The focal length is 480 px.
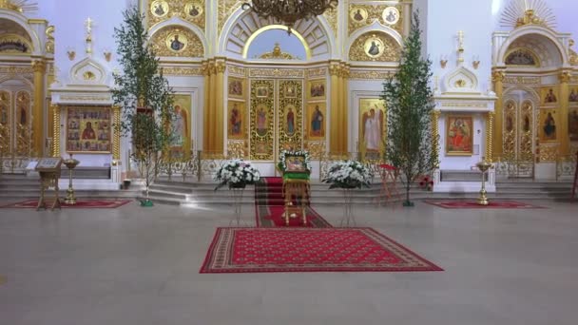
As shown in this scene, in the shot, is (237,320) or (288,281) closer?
(237,320)

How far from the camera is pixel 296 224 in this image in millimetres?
9875

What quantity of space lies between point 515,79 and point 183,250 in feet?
57.8

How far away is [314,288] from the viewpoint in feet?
16.6

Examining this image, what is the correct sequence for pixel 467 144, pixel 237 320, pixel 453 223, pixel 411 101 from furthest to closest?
pixel 467 144, pixel 411 101, pixel 453 223, pixel 237 320

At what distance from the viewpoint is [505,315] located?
13.9ft

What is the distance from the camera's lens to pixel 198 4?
710 inches

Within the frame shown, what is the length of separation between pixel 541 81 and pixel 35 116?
20.4 metres

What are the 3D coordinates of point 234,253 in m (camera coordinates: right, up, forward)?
(-0.78, -1.30, 6.83)

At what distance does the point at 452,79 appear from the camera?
1623 centimetres

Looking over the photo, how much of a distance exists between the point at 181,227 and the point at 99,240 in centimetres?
184

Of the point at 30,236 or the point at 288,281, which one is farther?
the point at 30,236

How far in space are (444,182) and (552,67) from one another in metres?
8.12

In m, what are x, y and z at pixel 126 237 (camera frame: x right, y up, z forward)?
(-2.72, -1.25, 7.99)

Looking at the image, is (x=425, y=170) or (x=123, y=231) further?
(x=425, y=170)

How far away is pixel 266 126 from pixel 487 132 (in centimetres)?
802

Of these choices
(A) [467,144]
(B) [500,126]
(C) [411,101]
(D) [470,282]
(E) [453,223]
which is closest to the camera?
(D) [470,282]

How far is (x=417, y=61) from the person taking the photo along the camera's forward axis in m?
13.3

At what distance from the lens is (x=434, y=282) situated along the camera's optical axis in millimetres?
5312

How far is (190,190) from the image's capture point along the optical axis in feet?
45.5

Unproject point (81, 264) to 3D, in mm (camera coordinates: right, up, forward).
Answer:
(-2604, -1281, 5973)

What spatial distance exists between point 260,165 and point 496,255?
1249cm

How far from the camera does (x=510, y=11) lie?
2020cm
